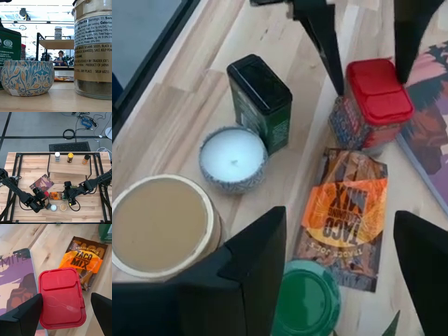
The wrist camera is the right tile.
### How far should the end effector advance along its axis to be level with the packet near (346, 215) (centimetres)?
15.8 centimetres.

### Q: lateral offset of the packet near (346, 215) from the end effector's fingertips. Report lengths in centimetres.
2.0 centimetres right.

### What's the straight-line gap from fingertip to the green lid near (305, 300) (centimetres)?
7.7 centimetres.

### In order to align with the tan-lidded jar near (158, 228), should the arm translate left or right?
Left.

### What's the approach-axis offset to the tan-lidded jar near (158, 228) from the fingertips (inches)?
1.9 inches.

